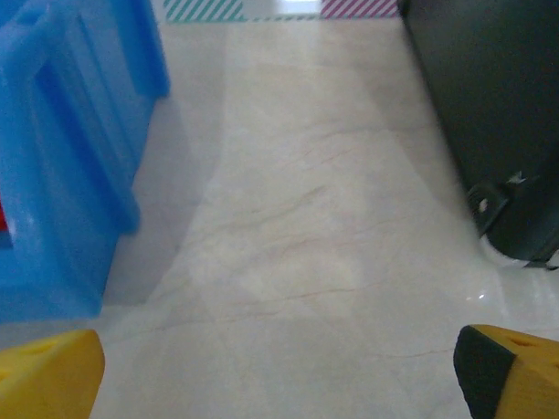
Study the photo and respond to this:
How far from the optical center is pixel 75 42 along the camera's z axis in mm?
140

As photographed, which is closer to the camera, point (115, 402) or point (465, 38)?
point (115, 402)

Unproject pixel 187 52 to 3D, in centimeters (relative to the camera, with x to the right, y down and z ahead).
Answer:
(-8.7, -14.8, 33.6)

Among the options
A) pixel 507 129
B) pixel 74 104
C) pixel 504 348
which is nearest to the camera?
pixel 504 348

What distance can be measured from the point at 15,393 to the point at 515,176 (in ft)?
0.598

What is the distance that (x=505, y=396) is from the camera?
7.6cm

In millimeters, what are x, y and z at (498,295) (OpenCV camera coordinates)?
(106, 42, 173)

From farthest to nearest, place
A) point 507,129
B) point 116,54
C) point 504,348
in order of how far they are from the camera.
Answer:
point 116,54 > point 507,129 > point 504,348

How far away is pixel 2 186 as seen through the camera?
107mm

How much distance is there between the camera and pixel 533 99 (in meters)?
0.146

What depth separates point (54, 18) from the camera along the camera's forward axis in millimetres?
122

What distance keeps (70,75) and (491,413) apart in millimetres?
168

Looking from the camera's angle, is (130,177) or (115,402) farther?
(130,177)

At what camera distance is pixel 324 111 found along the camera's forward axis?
271mm

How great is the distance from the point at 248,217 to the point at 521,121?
0.452ft

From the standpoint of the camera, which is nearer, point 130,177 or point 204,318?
point 204,318

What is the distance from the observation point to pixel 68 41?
132 millimetres

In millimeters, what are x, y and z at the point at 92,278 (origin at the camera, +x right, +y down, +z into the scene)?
(-84, 31, 159)

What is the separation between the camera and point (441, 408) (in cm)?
14.2

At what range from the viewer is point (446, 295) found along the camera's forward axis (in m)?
0.173

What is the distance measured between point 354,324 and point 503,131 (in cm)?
11.2

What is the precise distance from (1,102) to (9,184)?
2.4cm

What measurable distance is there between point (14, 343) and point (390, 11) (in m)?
0.435
